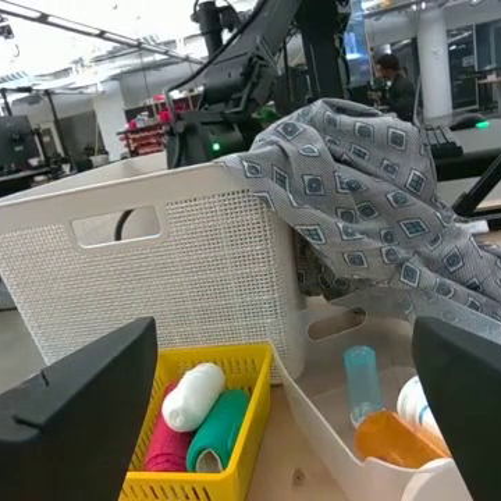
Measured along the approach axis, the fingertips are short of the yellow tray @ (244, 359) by 9.7 in.
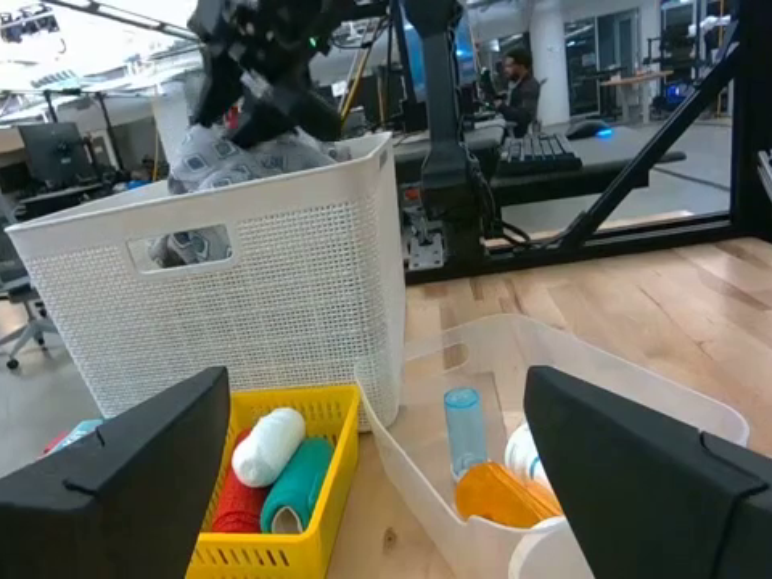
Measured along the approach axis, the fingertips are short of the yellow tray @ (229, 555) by 4.6 in.
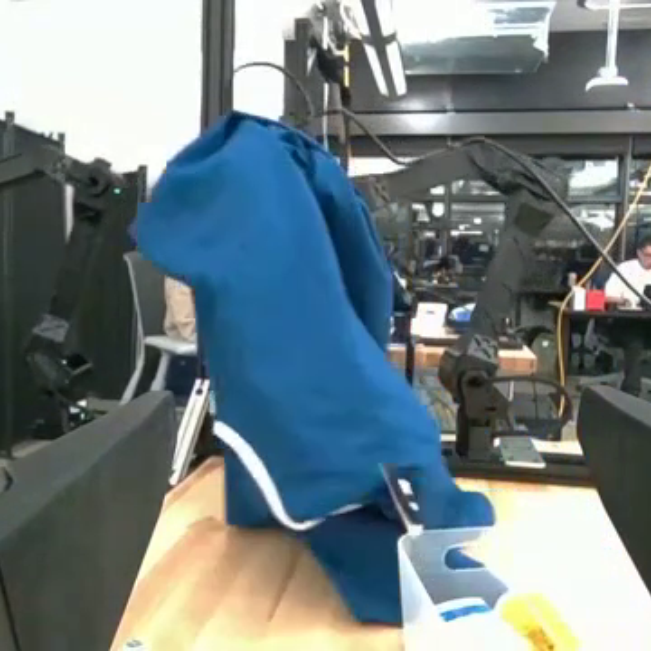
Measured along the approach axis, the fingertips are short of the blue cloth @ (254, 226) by 13.9 in.
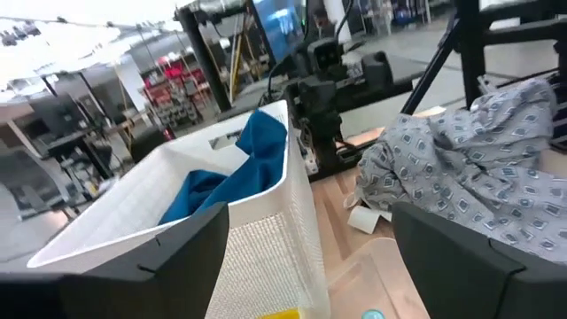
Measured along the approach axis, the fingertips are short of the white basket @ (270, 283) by 5.9 in.
